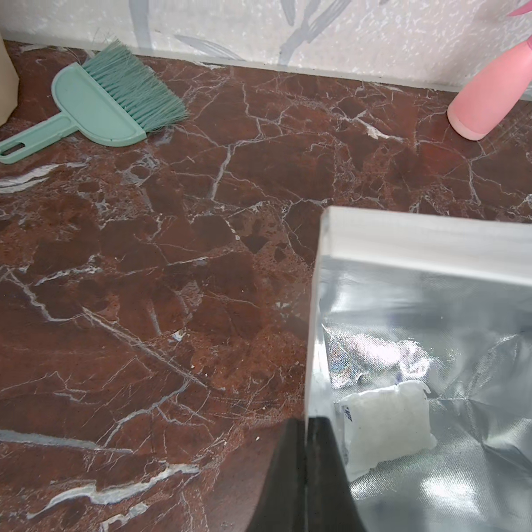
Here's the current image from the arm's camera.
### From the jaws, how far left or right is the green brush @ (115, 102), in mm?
232 mm to the left

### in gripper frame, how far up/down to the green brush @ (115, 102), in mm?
89 mm up

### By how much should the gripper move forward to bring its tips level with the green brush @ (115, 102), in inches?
13.4 in

